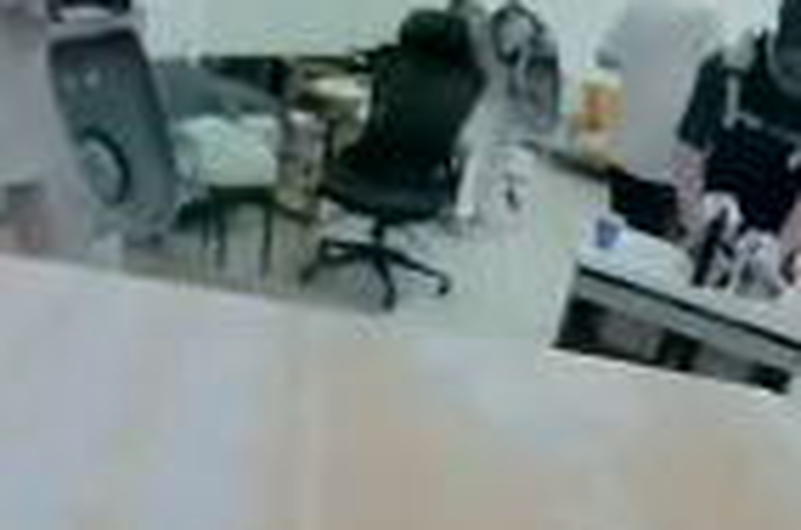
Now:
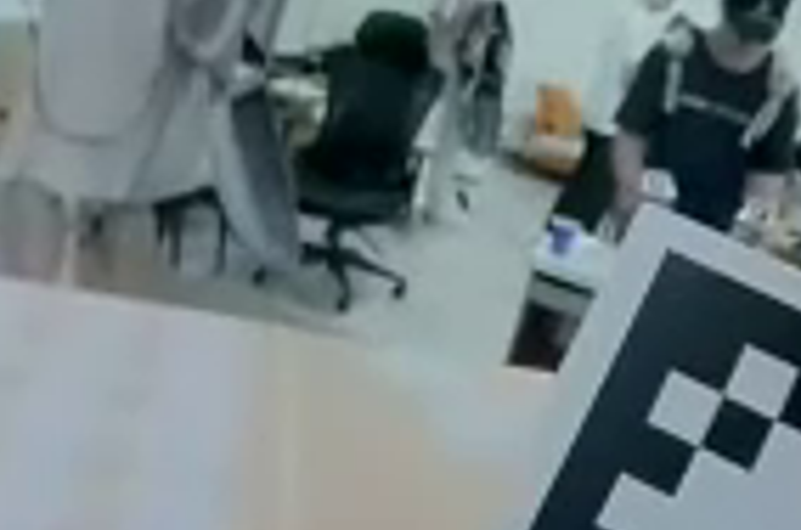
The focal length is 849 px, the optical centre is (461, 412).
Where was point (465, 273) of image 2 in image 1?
[511, 270]
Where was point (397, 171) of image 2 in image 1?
[442, 170]
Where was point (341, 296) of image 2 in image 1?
[385, 294]
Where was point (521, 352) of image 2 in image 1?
[564, 342]
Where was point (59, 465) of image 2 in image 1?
[81, 446]
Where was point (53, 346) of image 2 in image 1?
[81, 331]
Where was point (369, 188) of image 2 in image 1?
[413, 187]
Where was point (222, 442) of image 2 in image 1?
[248, 425]
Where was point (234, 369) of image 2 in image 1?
[263, 353]
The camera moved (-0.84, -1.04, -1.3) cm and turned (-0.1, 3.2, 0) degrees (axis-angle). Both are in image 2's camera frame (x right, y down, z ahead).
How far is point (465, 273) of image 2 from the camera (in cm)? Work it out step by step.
Match in image 1: (511, 270)
Lens distortion: small
With the camera's turn undone = (511, 270) rotated by (0.1, -3.2, 0) degrees = (464, 269)
Shift in y = 269 - 273 = -4 px, too small to triangulate
Depth ≈ 401.4 cm
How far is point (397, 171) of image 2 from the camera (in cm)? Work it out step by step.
Match in image 1: (442, 170)
Lens distortion: small
With the camera's turn undone = (442, 170) rotated by (0.1, -3.2, 0) degrees = (394, 168)
Shift in x = 394 - 397 = -3 px, too small to triangulate
Depth ≈ 349.1 cm
